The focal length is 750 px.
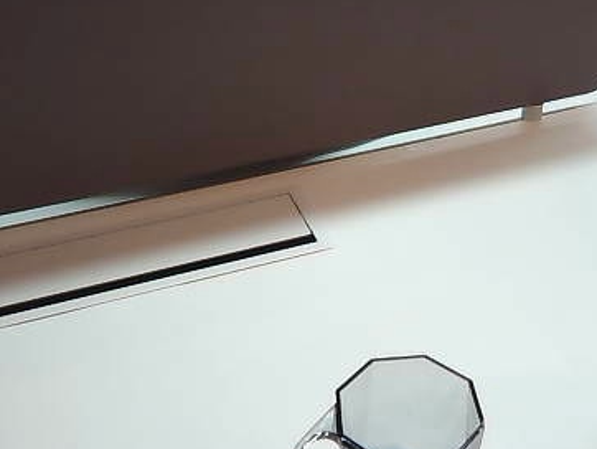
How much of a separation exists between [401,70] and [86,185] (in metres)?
0.336

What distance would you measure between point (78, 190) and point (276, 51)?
23.5cm

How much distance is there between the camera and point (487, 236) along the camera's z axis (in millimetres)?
693

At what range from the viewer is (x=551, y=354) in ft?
1.849

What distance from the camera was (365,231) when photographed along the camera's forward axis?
711mm

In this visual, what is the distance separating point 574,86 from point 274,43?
0.371 m

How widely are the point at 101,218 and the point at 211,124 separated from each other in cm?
14.7

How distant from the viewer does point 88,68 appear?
26.38 inches

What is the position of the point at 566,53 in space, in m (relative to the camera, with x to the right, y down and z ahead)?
(0.297, -0.189, 0.823)

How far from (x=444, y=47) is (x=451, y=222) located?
189mm

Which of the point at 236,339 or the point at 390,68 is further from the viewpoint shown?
the point at 390,68

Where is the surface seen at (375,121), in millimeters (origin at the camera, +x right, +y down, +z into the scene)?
(82, -110, 796)

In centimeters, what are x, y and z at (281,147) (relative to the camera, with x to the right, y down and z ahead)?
(-1.8, -8.0, 78.1)

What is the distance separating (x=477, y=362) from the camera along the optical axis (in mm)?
561

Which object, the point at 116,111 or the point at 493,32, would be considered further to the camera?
the point at 493,32

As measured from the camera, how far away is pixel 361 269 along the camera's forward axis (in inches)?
26.09

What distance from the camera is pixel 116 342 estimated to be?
0.609 m

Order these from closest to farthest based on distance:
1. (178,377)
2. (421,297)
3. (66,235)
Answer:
(178,377)
(421,297)
(66,235)

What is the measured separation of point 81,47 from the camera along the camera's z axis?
2.155 feet

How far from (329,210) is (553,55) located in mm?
312

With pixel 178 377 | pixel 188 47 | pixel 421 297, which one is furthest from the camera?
pixel 188 47

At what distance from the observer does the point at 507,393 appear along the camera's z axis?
21.02 inches
